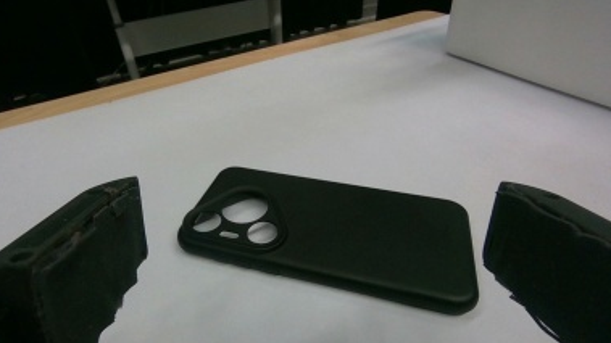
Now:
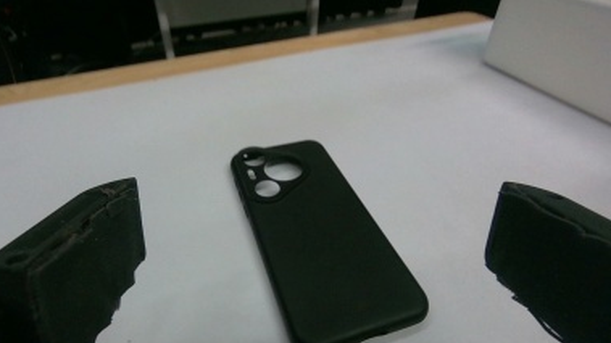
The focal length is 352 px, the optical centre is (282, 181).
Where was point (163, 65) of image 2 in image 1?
[120, 87]
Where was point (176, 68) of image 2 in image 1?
[134, 89]
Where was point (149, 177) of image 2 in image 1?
hidden
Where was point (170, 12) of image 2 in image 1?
[133, 41]
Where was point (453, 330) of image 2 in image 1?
[453, 330]
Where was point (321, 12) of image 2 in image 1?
[285, 28]
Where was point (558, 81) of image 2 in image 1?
[521, 61]
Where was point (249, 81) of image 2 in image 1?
[210, 93]
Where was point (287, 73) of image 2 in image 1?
[250, 81]
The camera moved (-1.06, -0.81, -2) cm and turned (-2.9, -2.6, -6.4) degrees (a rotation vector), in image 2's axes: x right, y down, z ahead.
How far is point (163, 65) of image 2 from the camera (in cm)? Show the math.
In image 1: (120, 87)
Lens distortion: small
Without the rotation = (120, 87) rotated by (2.9, 2.6, 6.4) degrees = (149, 53)
Disparity in x = 149 − 163 = -14 px
Pixels from centre = 149 − 282 = -133 px
Depth = (focal length × move right − pixels from centre × move ahead) / disparity = (352 × (-1.06) − (-133) × (-2)) / (-14) = (-373.12 − 266) / (-14) = -639.12 / (-14) = 45.7 cm
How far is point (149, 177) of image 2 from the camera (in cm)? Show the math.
In image 1: hidden, so can't triangulate
Estimated depth ≈ 27.0 cm
